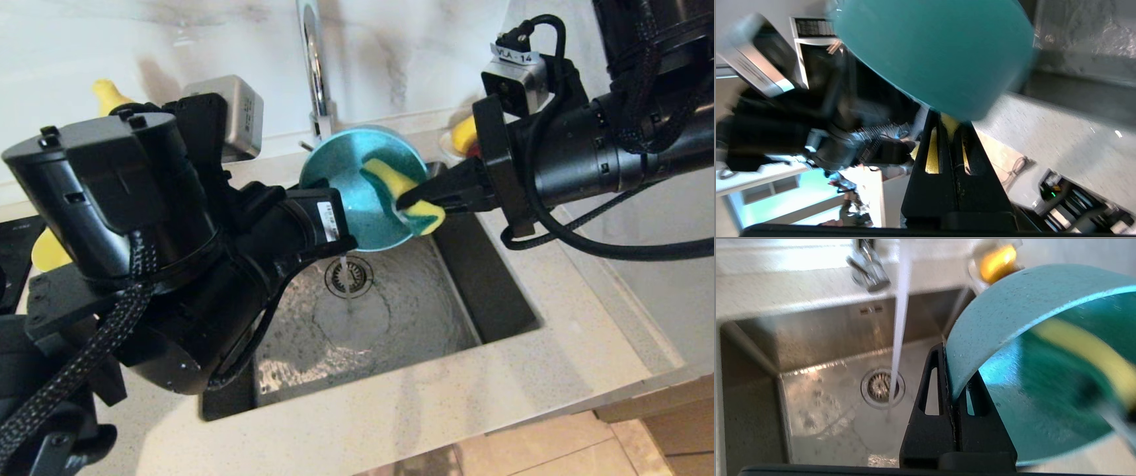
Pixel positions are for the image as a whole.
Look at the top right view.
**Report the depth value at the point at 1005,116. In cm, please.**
Maybe 41.1 centimetres.

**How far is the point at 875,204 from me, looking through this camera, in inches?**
71.9 inches.

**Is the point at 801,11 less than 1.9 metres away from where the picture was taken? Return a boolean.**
True

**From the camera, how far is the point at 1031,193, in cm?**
Its depth is about 117.3 centimetres.

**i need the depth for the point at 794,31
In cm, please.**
I'd say 111.8 centimetres.

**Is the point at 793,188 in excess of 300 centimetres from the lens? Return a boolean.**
True

